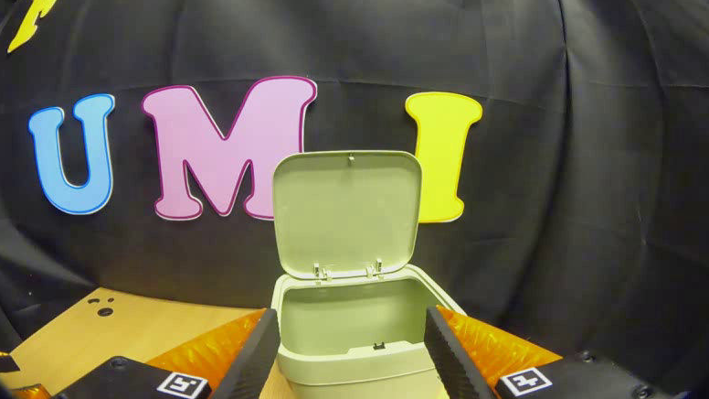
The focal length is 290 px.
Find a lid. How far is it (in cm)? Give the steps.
Pixel: (345, 196)
Edges: (274, 215), (417, 215)
Apparent size = 417 - 274 = 143 px
Real size: about 18.2 cm
Depth = focal length * real size / apparent size = 290 * 18.2 / 143 = 36.9 cm
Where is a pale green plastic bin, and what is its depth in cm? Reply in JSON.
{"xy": [354, 296], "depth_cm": 41.0}
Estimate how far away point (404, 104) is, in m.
0.524
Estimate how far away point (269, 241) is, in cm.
59.0
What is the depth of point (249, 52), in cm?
46.0
